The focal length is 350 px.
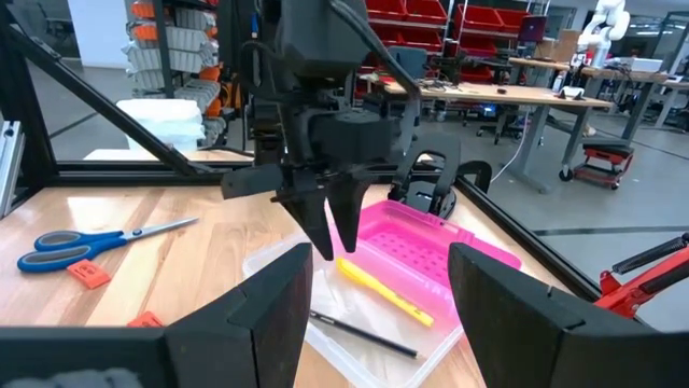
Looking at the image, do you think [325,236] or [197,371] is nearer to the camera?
[197,371]

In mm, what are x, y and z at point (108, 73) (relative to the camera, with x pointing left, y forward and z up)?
(3064, 4433, 1566)

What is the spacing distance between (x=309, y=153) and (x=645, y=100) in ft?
12.90

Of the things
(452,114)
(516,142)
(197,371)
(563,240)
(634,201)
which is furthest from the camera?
(452,114)

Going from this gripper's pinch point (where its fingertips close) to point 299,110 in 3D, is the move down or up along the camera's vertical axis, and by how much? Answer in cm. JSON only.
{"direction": "up", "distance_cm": 9.1}

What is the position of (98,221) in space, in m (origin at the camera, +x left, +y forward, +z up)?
(0.343, 0.477, -0.036)

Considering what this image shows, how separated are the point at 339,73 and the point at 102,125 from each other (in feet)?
12.97

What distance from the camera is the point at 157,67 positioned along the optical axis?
7.609 ft

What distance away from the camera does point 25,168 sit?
1.720 feet

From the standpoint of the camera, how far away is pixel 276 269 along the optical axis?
8.4cm

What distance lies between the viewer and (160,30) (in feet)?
7.22

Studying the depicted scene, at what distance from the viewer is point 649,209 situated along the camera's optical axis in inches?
106.82

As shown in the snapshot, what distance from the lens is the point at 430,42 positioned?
4231mm

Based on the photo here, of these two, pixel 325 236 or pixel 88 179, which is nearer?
pixel 325 236

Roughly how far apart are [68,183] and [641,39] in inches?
211.00

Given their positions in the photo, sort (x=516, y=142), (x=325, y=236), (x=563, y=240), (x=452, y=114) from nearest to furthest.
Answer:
1. (x=325, y=236)
2. (x=563, y=240)
3. (x=516, y=142)
4. (x=452, y=114)

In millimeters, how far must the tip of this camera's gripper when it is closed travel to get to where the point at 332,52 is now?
177

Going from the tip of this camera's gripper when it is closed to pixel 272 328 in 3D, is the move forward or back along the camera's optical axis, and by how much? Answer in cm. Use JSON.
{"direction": "back", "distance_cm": 4.1}

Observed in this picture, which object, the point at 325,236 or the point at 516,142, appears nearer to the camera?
the point at 325,236

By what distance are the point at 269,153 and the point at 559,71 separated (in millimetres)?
3715

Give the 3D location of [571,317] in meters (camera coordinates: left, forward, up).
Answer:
(-0.040, 0.061, -0.021)

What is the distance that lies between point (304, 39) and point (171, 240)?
0.34 m

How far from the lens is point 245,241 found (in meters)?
0.46

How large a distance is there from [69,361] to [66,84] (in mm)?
621

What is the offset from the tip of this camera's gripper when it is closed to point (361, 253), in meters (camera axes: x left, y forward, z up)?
(-0.007, 0.303, -0.050)

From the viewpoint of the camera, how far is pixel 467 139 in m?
4.04

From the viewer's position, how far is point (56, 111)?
11.433 ft
